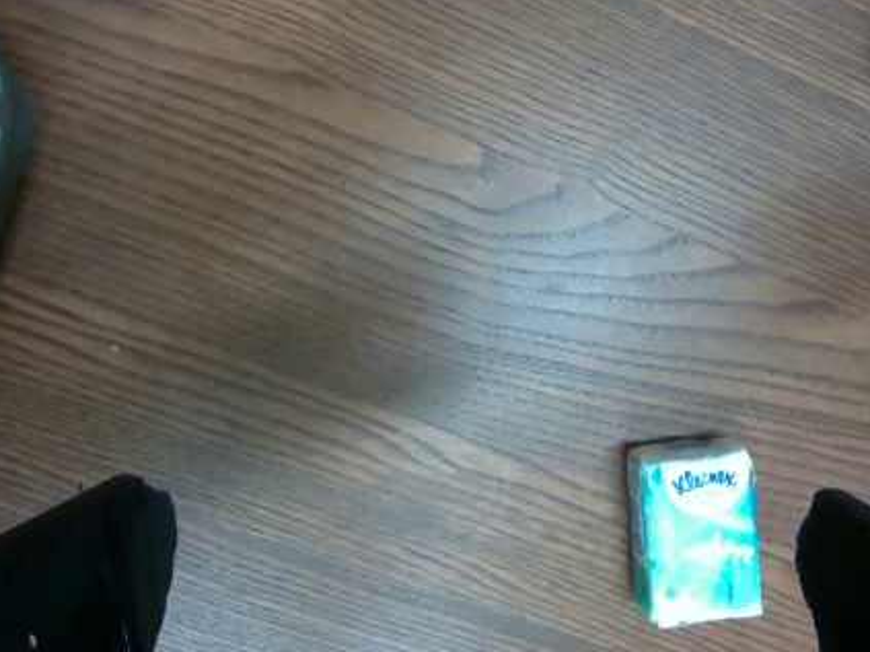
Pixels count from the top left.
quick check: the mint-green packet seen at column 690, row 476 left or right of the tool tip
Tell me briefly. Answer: My answer: right.
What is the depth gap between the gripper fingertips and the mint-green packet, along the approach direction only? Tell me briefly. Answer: Estimated 5.9 in.
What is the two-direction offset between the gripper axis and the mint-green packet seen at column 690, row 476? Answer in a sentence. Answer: It's 3.5 in to the right and 5.0 in down in the gripper's frame.
